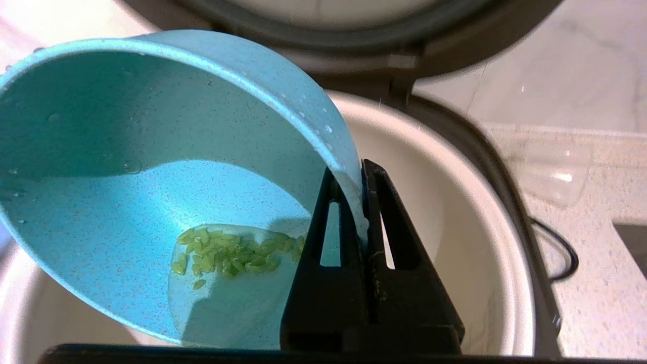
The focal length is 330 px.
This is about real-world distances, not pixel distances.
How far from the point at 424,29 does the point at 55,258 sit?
0.213 m

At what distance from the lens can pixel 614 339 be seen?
0.919 ft

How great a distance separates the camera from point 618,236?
1.154ft

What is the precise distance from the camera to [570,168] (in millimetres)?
383

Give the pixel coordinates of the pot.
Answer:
[454, 212]

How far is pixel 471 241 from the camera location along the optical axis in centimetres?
17.9

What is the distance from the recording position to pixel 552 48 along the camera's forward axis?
0.339 metres

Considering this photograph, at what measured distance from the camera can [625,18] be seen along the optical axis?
311mm

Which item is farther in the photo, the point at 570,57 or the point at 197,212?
the point at 570,57

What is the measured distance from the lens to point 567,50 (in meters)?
0.340

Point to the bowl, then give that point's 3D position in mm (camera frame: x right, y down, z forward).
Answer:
(151,166), at (-85, -8, 158)

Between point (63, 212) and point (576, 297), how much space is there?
403mm

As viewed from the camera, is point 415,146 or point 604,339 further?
point 604,339

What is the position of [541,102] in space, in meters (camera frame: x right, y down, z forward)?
(0.258, -0.096, 0.386)

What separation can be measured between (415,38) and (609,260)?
324mm

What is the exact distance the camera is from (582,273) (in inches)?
12.76

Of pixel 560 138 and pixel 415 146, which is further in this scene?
pixel 560 138

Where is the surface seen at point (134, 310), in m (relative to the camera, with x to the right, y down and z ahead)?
(-0.087, 0.058, 0.147)

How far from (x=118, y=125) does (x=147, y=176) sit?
31 millimetres
